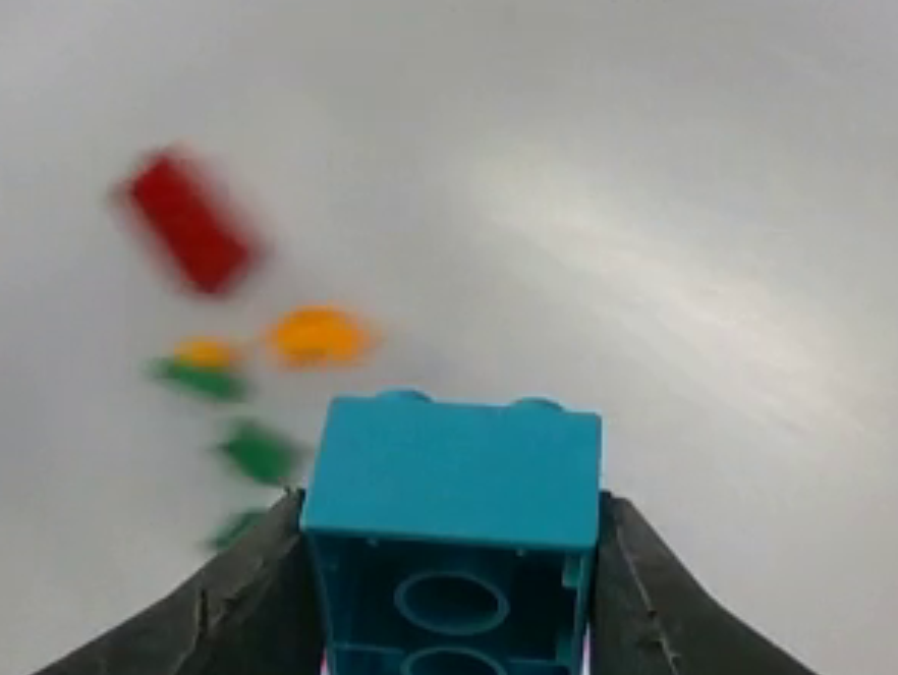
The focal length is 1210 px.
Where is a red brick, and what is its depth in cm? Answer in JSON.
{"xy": [190, 221], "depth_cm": 52.4}
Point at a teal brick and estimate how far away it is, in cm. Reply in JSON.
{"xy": [450, 594], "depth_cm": 13.9}
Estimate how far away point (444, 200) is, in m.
0.469
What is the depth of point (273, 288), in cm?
49.6
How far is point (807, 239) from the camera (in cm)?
40.2
